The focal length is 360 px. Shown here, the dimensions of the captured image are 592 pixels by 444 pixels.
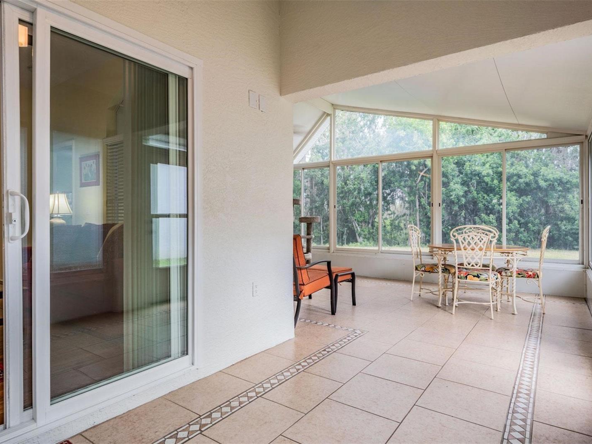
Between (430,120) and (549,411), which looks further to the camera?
(430,120)

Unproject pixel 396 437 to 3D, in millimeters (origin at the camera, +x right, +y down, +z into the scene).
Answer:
(492, 1055, 1754)

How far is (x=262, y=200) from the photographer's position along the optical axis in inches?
115

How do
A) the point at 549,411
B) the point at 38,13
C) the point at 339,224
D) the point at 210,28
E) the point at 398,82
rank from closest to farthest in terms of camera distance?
the point at 38,13 → the point at 549,411 → the point at 210,28 → the point at 398,82 → the point at 339,224

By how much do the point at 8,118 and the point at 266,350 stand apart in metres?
2.28

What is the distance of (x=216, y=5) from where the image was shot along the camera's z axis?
2.50 m

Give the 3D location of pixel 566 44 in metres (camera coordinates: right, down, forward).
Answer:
(2.09, -1.37, 2.74)

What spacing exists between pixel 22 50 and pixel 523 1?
2539mm

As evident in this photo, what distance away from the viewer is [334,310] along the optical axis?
4103 millimetres

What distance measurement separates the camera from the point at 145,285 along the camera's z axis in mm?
2174

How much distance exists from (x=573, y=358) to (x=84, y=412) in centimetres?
332

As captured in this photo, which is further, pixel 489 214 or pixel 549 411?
pixel 489 214

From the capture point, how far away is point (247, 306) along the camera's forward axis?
2.82 meters

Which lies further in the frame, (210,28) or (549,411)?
(210,28)

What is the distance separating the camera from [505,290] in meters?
5.24

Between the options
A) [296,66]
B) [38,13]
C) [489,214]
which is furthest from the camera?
[489,214]

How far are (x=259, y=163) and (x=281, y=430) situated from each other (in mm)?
1878

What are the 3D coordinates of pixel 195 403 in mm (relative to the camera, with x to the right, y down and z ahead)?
(-579, 1052, 2103)

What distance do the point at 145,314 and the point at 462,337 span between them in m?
2.70

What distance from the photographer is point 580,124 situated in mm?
4511

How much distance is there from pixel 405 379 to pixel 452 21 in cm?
230

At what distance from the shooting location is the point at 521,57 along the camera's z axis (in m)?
3.16

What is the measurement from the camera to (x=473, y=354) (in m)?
2.85
